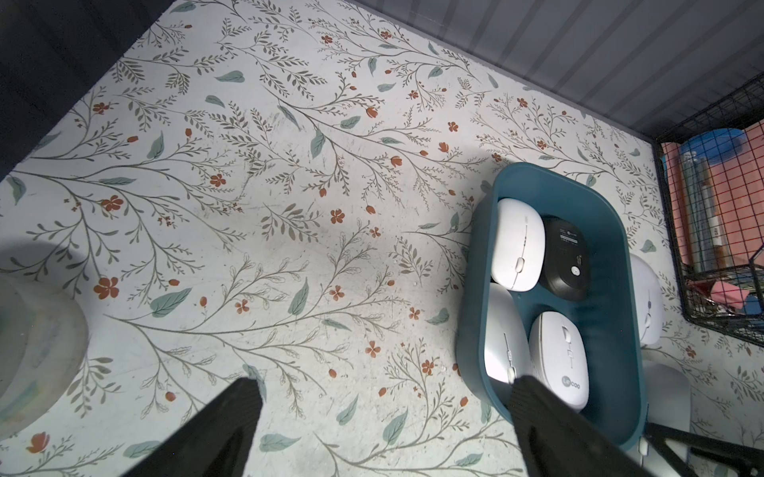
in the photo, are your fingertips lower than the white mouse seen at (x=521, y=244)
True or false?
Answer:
true
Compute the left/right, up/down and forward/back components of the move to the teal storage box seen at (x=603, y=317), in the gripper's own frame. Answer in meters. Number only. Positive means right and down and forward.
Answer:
[0.238, 0.113, 0.158]
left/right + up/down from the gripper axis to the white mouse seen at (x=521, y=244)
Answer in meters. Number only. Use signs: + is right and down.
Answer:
[0.156, 0.053]
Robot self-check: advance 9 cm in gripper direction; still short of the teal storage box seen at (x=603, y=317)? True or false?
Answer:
true
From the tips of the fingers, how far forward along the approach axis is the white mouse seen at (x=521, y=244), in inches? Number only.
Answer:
8.0
